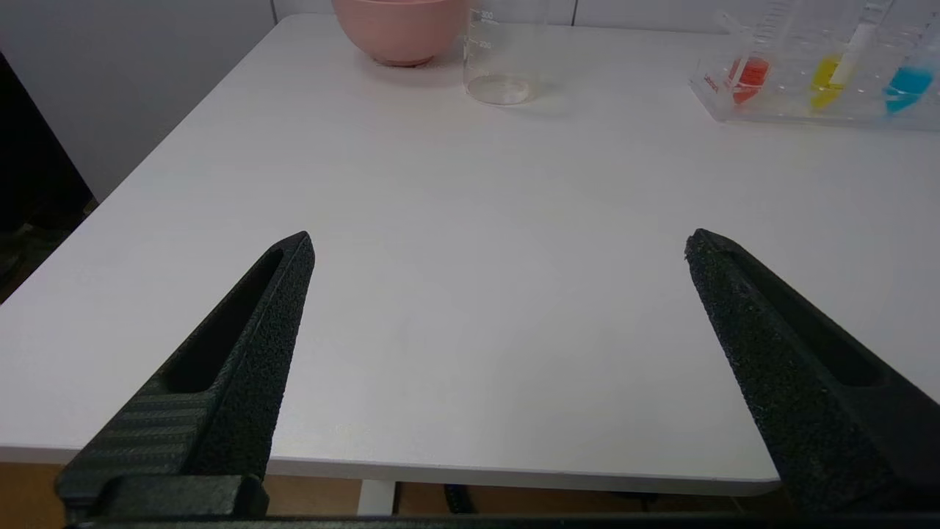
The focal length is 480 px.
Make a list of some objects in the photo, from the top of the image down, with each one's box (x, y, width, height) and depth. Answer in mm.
- pink bowl: [333, 0, 135, 66], 461 mm
- clear glass beaker: [463, 0, 86, 105], 427 mm

